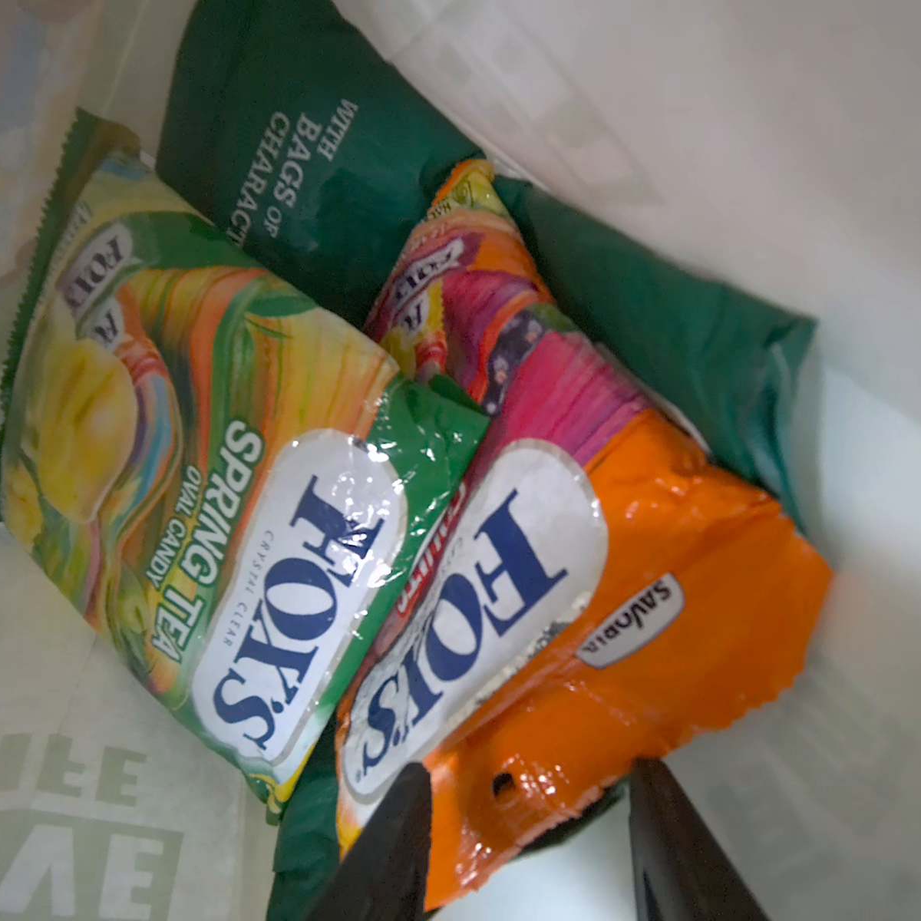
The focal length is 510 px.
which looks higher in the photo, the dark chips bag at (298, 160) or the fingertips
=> In the photo, the dark chips bag at (298, 160) appears higher than the fingertips.
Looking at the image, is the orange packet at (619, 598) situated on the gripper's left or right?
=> Right for the orange packet at (619, 598).
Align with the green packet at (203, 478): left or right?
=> For the green packet at (203, 478), it's left.
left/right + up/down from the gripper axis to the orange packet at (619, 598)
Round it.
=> Aligning the claw with the orange packet at (619, 598) in the gripper frame takes 2 cm to the right and 3 cm up.
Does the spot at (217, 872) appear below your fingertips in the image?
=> Yes.
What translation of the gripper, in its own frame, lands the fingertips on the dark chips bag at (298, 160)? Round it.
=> The move is 7 cm to the left, 10 cm up and 12 cm forward.
